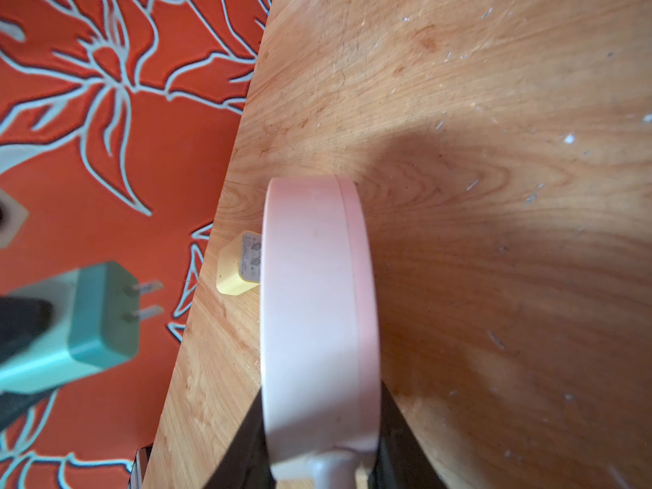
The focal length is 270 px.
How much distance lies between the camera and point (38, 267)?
1.058ft

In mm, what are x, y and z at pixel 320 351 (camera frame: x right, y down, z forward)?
(-1, 25, 70)

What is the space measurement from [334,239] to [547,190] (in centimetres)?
8.0

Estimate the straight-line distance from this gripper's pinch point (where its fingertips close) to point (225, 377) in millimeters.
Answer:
191

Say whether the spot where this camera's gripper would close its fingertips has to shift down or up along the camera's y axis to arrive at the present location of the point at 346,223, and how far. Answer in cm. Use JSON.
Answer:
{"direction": "up", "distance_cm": 5.5}

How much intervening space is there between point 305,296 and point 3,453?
50.8 centimetres

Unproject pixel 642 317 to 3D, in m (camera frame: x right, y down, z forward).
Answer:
(0.086, 0.019, 0.076)

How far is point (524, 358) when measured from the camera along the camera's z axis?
9.3 cm

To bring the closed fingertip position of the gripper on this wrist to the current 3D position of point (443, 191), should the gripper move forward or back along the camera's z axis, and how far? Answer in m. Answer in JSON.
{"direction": "forward", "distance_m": 0.031}

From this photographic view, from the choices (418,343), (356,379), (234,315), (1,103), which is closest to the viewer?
(356,379)

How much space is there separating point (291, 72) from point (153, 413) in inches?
19.37

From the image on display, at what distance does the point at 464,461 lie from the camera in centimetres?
10.0

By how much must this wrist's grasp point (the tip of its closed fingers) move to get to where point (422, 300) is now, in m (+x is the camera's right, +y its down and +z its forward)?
(0.044, -0.026, 0.029)

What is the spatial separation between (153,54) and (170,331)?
1.204ft

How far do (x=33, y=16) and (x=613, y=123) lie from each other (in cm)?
50.4

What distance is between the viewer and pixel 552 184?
9.7 cm

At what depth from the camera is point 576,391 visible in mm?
82

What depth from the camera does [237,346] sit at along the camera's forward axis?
9.75 inches

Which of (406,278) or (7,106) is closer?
(406,278)

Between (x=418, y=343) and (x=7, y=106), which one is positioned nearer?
(x=418, y=343)

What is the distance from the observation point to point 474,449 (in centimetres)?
9.8

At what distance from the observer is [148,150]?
14.57 inches

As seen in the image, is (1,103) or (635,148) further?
(1,103)

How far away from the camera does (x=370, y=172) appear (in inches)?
6.55

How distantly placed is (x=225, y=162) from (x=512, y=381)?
0.43m

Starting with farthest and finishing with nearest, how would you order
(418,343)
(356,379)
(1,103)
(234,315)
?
(1,103)
(234,315)
(418,343)
(356,379)

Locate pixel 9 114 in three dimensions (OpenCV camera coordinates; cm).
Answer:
(-34.6, -13.2, 29.2)
